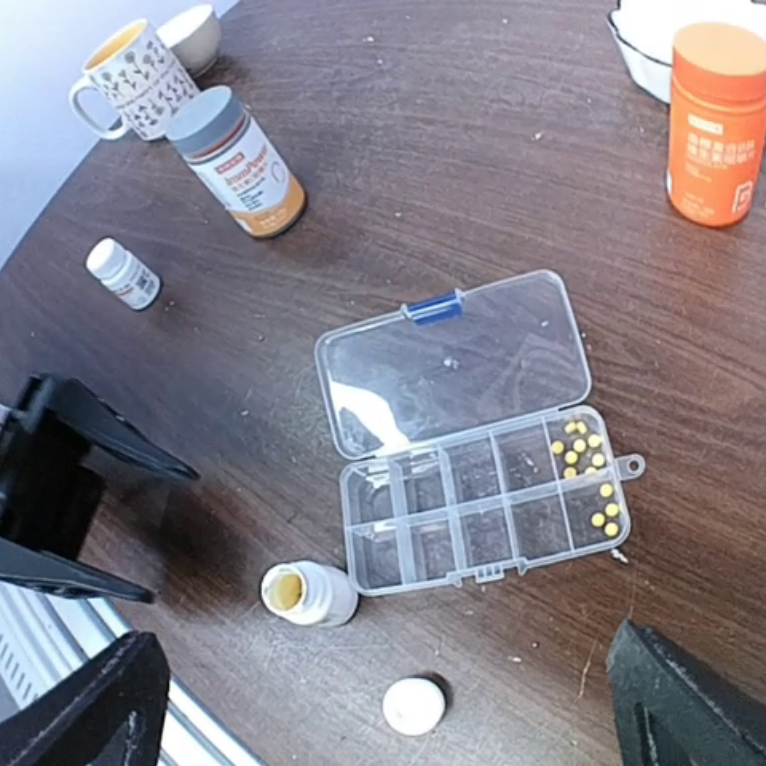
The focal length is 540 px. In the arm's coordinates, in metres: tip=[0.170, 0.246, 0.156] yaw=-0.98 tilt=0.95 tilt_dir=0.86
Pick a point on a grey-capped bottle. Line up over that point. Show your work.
Grey-capped bottle: at (241, 160)
Where the gripper would land: (508, 650)
Offset right in the image ≈ -0.122 m
Offset up in the image ≈ 0.281 m
Image right, in the arm's axes = (cos(yaw), sin(yaw)) = (cos(-0.98), sin(-0.98)) = (0.557, -0.830)
Image up, in the arm's axes = (-sin(yaw), cos(yaw)) = (0.830, 0.557)
Move = offset right * image right + offset up * image up = -0.122 * (0.557, -0.830) + 0.281 * (0.830, 0.557) = (0.165, 0.258) m
New position = tip + move = (0.170, 0.246) + (0.165, 0.258) = (0.335, 0.504) m
Distance to move = sqrt(0.165^2 + 0.258^2) = 0.306 m
Already lined up (within 0.02 m)? 0.306 >= 0.02, so no
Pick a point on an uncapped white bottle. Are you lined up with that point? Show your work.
Uncapped white bottle: at (308, 594)
Where the gripper would land: (508, 650)
Offset right in the image ≈ -0.074 m
Offset up in the image ≈ 0.027 m
Image right, in the arm's axes = (cos(yaw), sin(yaw)) = (cos(-0.98), sin(-0.98)) = (0.557, -0.830)
Image up, in the arm's axes = (-sin(yaw), cos(yaw)) = (0.830, 0.557)
Move = offset right * image right + offset up * image up = -0.074 * (0.557, -0.830) + 0.027 * (0.830, 0.557) = (-0.019, 0.076) m
New position = tip + move = (0.170, 0.246) + (-0.019, 0.076) = (0.151, 0.322) m
Distance to move = sqrt((-0.019)^2 + 0.076^2) = 0.078 m
Lined up (within 0.02 m)? 0.078 >= 0.02, so no
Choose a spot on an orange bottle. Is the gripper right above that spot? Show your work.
Orange bottle: at (722, 120)
Where the gripper would land: (508, 650)
Offset right in the image ≈ 0.143 m
Offset up in the image ≈ 0.201 m
Image right, in the arm's axes = (cos(yaw), sin(yaw)) = (cos(-0.98), sin(-0.98)) = (0.557, -0.830)
Image up, in the arm's axes = (-sin(yaw), cos(yaw)) = (0.830, 0.557)
Move = offset right * image right + offset up * image up = 0.143 * (0.557, -0.830) + 0.201 * (0.830, 0.557) = (0.246, -0.007) m
New position = tip + move = (0.170, 0.246) + (0.246, -0.007) = (0.416, 0.239) m
Distance to move = sqrt(0.246^2 + (-0.007)^2) = 0.246 m
Lined up (within 0.02 m)? 0.246 >= 0.02, so no
